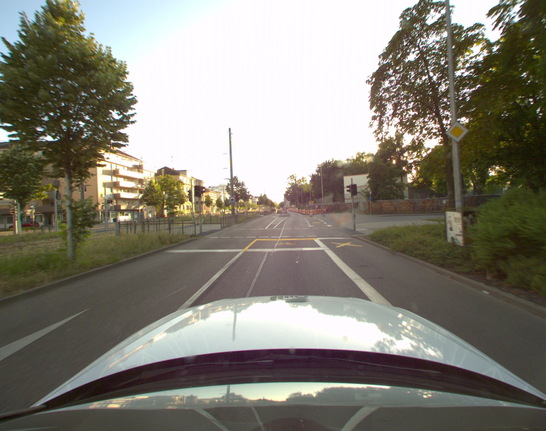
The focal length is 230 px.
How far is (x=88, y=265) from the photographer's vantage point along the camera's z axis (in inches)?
252

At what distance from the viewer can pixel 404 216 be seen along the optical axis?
2889cm

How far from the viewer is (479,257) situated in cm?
482

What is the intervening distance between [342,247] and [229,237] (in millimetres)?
6815

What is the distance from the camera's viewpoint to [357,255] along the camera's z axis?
716 centimetres

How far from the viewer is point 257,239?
12.1m

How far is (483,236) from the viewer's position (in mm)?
4432

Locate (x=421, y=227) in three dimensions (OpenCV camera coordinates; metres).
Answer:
(6.23, 0.51, 9.44)

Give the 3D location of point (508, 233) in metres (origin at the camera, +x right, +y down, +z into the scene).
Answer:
(4.34, 0.34, 4.06)

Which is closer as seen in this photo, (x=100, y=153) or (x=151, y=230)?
(x=100, y=153)

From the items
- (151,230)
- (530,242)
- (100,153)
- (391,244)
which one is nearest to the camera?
(530,242)

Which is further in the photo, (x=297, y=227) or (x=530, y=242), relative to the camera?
(x=297, y=227)

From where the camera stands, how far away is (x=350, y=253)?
756 centimetres

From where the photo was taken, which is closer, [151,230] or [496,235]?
[496,235]

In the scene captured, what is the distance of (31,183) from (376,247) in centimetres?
2435

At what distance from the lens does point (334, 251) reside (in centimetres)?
798

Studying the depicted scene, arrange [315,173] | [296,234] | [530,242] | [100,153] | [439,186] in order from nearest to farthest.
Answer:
[530,242], [100,153], [296,234], [439,186], [315,173]

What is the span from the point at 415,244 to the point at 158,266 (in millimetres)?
7383

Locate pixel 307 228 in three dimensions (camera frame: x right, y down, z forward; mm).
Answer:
(2644, 969, 17558)

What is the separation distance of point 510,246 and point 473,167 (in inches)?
860

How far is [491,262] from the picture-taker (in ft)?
14.7

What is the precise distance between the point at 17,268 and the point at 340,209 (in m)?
48.4

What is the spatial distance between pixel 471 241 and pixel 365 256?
9.25 ft
